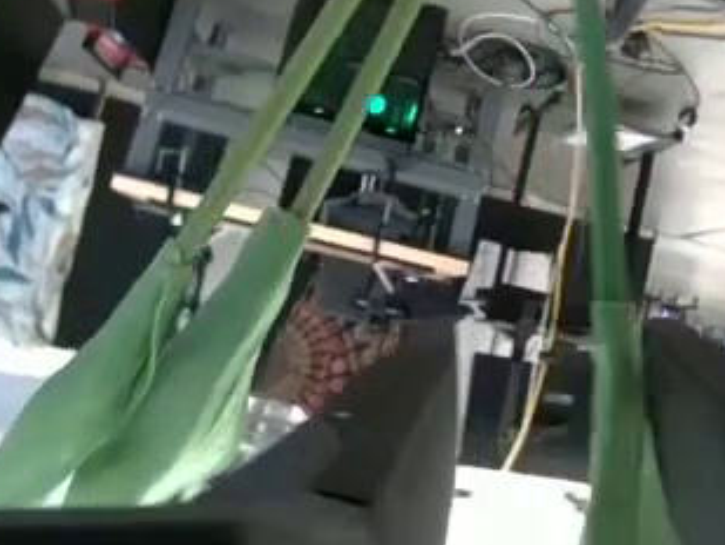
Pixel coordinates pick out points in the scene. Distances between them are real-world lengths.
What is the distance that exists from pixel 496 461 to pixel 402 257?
824 mm

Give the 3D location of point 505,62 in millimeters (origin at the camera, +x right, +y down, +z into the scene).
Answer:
(537, -789, 2771)

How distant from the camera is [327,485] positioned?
2.49 inches

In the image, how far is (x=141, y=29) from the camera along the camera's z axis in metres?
2.651

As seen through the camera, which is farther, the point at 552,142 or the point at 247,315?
the point at 552,142

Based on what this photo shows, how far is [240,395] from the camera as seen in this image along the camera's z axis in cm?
15.8

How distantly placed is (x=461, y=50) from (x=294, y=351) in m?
3.018

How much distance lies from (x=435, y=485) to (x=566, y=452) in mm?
2999

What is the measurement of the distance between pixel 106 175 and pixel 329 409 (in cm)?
563.4

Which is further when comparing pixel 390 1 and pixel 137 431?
pixel 390 1

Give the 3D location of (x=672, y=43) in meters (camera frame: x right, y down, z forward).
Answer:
(0.997, -0.738, 2.296)

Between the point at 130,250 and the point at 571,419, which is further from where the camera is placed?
the point at 130,250

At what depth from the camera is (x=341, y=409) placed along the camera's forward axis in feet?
0.255

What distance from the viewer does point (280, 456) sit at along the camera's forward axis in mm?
69

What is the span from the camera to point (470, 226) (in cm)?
284.8

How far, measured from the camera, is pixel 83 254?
213.38 inches

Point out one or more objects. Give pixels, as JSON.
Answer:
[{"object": "green tulip stem", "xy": [597, 240]}]

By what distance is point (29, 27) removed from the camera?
362.7 centimetres
